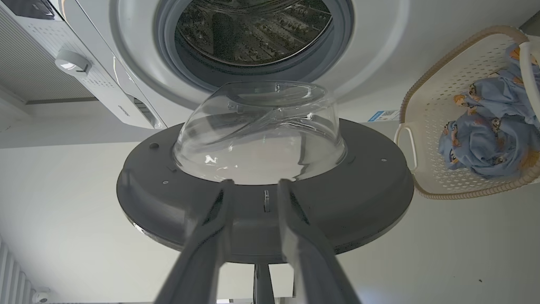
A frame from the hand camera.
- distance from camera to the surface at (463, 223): 64.6 centimeters.
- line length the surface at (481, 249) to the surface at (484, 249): 0.5 centimeters.
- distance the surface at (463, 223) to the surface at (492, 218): 8.0 centimeters.
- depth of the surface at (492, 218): 57.2 centimeters.
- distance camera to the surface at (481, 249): 59.9 centimeters.
